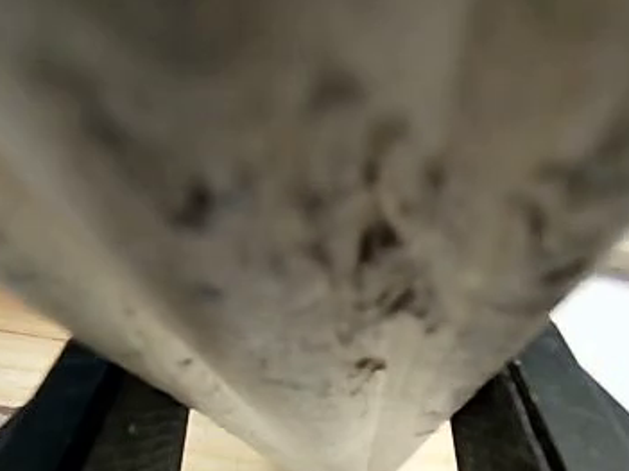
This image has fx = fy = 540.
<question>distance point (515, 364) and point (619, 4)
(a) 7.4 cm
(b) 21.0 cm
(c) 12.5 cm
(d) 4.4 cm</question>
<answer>d</answer>
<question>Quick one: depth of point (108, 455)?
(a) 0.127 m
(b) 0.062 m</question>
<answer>b</answer>
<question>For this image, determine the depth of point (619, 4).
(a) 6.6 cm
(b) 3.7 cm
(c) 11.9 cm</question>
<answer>b</answer>
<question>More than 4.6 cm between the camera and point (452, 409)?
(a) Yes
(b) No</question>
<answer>a</answer>
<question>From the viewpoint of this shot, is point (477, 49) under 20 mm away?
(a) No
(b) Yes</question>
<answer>a</answer>
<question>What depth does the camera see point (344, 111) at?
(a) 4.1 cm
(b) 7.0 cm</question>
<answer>a</answer>
